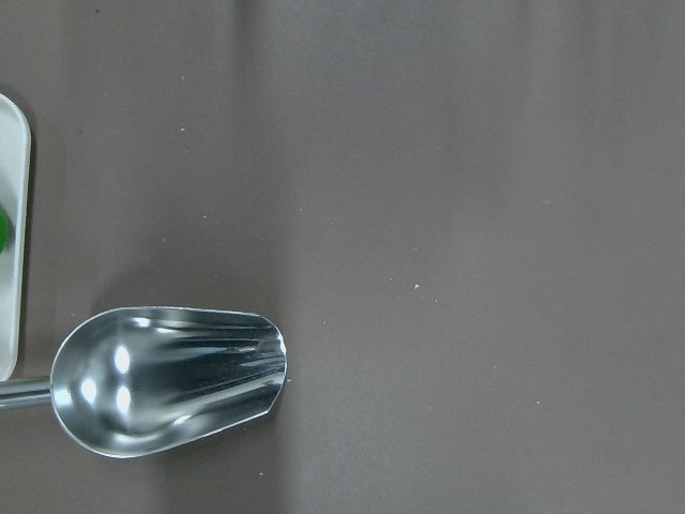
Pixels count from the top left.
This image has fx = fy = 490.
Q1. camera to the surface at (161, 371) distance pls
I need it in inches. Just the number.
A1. 13.1

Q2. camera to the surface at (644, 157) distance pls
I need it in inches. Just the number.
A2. 13.8

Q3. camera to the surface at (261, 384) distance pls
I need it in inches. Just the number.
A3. 13.6

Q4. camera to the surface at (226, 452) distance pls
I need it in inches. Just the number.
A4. 14.2

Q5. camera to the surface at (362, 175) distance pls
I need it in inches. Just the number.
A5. 13.9

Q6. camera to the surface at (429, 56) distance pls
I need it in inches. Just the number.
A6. 13.8

